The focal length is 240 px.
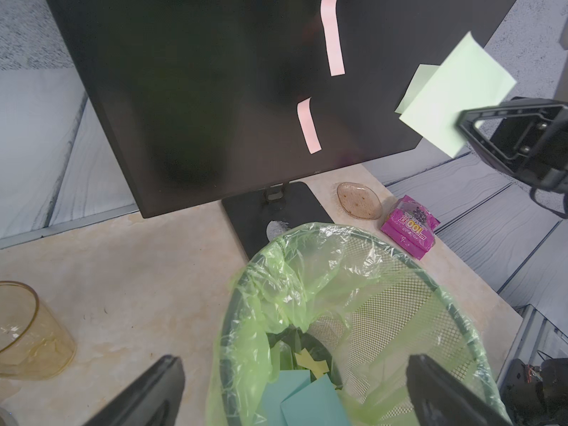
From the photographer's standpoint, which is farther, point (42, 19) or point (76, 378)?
point (76, 378)

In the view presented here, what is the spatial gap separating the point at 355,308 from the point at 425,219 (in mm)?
450

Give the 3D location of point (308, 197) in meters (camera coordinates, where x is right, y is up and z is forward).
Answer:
(0.066, 0.039, 0.639)

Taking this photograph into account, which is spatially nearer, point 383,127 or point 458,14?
point 458,14

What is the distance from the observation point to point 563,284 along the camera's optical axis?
583 mm

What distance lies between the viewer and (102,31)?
0.18 meters

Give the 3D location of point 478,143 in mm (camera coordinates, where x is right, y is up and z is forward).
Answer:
(195, 65, 241)

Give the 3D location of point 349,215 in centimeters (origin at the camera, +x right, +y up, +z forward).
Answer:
(17.9, -0.9, 65.5)

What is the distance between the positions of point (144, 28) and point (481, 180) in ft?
2.59

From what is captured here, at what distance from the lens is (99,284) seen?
0.39 meters

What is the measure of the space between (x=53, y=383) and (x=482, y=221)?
37.63 inches

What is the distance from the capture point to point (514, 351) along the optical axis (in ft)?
1.72

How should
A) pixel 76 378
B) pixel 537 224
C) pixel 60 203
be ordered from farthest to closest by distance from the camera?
1. pixel 537 224
2. pixel 60 203
3. pixel 76 378

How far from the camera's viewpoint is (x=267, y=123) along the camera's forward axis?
1.022 feet

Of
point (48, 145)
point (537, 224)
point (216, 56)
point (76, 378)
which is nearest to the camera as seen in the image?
point (216, 56)

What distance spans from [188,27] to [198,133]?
9.6cm

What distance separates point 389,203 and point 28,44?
2.580 ft

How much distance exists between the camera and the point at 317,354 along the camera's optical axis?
398mm

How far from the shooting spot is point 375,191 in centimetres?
75.4

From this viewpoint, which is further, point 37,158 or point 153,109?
point 37,158

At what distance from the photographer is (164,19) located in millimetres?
188

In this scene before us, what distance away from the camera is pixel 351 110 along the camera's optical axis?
1.197 ft

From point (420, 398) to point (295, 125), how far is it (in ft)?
1.02
